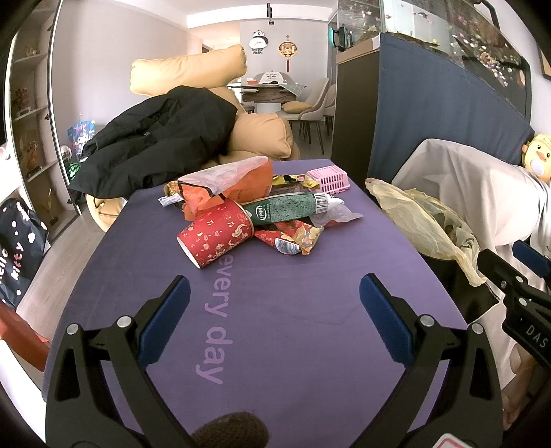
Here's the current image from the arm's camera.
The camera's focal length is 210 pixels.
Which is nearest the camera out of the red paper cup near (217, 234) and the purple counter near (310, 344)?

the purple counter

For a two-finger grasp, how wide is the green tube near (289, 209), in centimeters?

3.8cm

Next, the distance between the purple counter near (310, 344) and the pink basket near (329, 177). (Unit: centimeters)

30.3cm

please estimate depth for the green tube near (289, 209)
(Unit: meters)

0.291m

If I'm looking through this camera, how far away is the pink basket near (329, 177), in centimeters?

38.9cm

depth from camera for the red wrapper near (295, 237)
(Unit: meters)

0.276m

